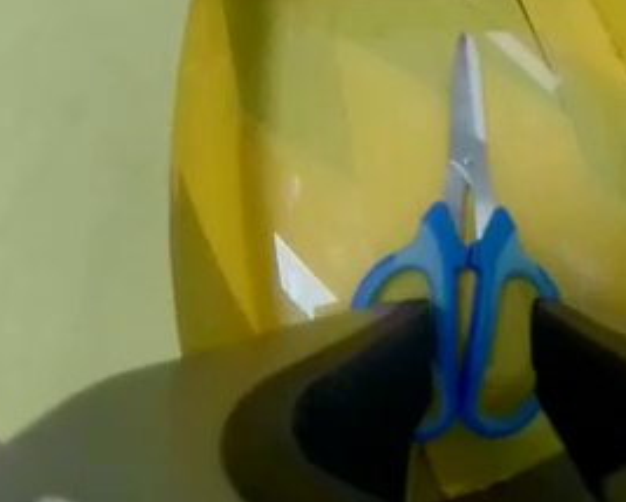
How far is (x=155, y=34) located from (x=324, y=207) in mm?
124

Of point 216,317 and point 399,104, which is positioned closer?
point 216,317

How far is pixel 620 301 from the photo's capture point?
109mm

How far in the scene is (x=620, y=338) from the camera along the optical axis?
0.057 m

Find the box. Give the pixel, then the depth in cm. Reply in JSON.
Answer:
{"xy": [219, 116], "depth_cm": 12.2}

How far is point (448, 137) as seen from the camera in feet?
0.406

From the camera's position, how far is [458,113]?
12.1 centimetres

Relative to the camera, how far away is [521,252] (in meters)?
0.111

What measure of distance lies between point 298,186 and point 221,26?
6.6 cm

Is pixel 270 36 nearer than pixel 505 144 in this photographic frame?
No

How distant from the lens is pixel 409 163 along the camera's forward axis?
5.01 inches

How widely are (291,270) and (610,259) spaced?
122 millimetres

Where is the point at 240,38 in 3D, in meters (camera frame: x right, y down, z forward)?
(-0.036, -0.083, 0.136)

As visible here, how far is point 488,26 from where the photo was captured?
0.408 ft

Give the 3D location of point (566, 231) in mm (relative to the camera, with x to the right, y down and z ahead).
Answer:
(94, -2, 114)

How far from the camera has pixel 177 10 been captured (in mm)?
161

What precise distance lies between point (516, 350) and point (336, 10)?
163 mm
